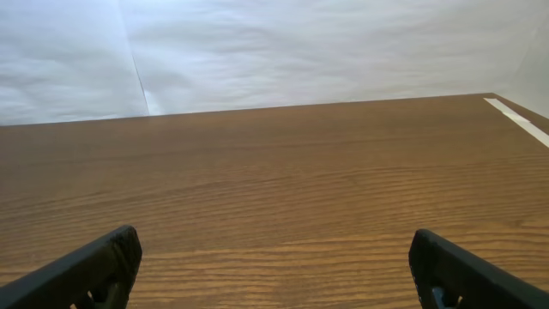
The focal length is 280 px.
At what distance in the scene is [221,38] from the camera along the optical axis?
21.70 inches

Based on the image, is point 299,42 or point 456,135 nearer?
point 456,135

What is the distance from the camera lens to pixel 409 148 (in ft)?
1.54

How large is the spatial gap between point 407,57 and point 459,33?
0.361ft

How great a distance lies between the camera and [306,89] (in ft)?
2.04

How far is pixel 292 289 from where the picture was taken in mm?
266

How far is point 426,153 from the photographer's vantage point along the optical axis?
1.491 ft

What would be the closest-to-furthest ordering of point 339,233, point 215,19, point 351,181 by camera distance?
point 339,233 → point 351,181 → point 215,19

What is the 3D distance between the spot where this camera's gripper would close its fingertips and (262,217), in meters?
0.25

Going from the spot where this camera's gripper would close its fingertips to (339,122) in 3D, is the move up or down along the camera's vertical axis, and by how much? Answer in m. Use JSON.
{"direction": "up", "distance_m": 0.100}

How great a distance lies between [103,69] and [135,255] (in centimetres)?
59.5

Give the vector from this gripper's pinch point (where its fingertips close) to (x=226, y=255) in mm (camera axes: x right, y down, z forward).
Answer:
(-50, 75, 202)

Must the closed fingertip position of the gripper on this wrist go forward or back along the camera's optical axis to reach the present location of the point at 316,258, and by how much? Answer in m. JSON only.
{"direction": "forward", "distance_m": 0.194}

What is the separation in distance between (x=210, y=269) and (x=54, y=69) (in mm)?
546

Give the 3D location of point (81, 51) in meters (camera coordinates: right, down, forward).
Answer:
(-0.374, -0.206, 0.545)

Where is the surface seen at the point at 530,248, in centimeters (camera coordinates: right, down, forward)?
(27.0, 9.6, 29.3)

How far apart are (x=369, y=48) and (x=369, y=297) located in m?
0.50

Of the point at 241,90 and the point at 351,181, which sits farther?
the point at 241,90

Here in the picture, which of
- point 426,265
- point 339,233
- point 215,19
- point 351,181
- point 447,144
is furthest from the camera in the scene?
point 215,19

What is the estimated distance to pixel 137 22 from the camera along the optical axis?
0.52 metres

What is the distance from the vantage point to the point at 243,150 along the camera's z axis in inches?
19.01

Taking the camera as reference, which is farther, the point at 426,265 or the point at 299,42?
the point at 299,42

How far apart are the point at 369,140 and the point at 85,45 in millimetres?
566

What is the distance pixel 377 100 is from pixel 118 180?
54.8 centimetres

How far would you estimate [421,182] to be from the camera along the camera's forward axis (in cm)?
39.2

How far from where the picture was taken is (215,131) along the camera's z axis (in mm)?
545

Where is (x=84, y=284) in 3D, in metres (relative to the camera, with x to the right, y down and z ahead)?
(-0.049, 0.033, 0.072)
